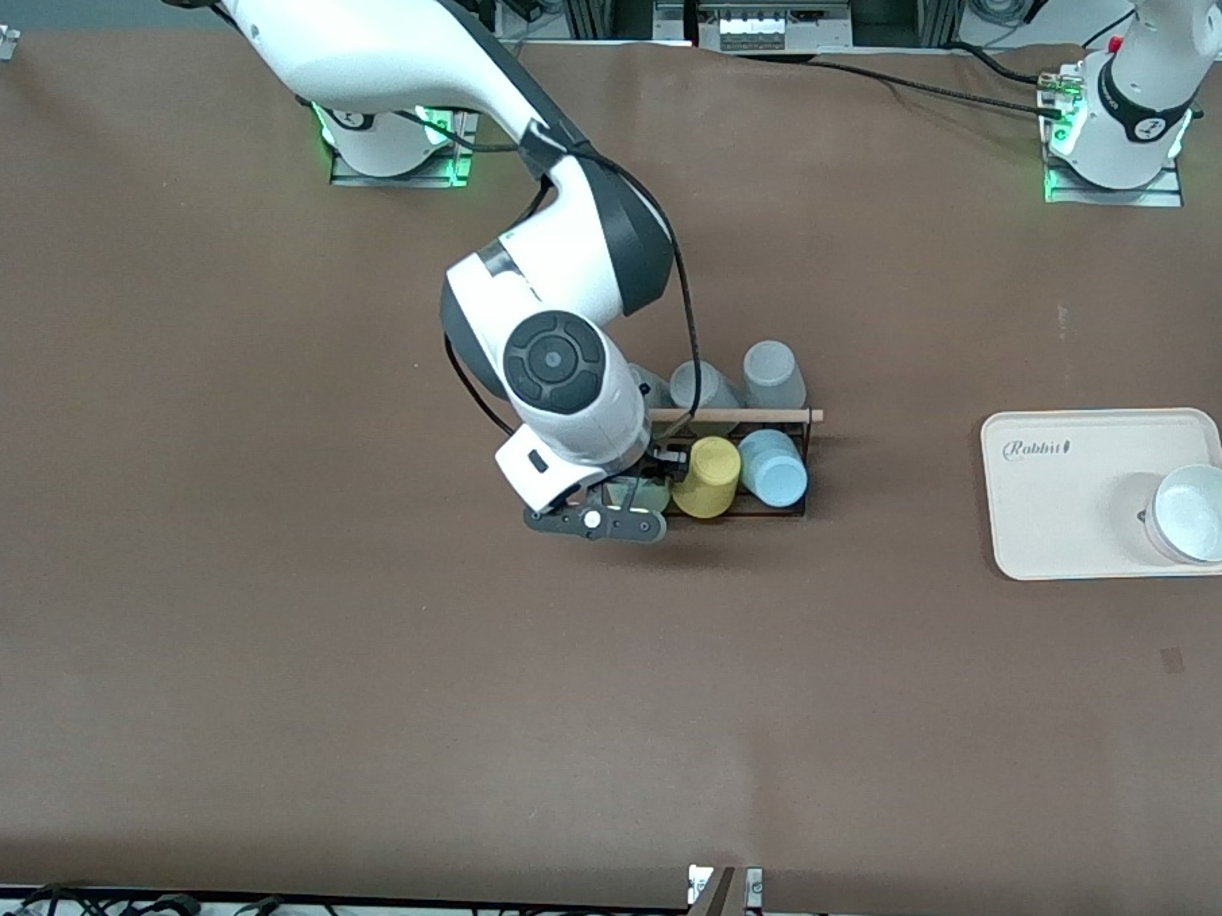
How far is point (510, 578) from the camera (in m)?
1.082
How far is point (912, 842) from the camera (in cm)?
98.3
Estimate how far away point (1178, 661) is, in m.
1.046
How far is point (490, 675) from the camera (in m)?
1.042
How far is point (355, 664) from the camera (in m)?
1.046
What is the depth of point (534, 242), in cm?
63.6
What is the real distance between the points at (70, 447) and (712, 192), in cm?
91.4
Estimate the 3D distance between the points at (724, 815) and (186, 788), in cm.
61.1
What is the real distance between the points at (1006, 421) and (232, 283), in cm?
107.0
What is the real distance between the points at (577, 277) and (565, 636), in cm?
54.4
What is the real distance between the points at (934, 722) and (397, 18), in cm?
86.4
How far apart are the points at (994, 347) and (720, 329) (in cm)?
37.0
